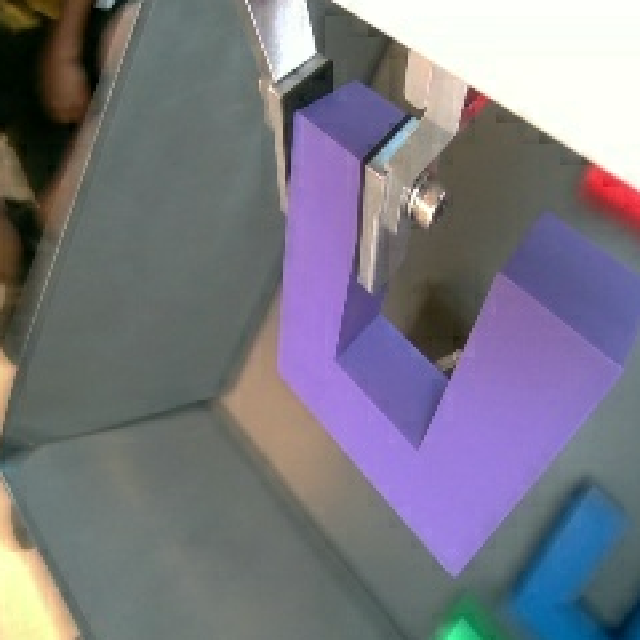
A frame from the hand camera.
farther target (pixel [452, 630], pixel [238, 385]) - pixel [238, 385]
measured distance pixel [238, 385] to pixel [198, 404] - 58 mm
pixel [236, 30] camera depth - 390 mm
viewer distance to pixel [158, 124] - 397 mm
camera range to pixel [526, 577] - 343 mm
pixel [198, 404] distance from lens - 509 mm
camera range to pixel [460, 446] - 134 mm
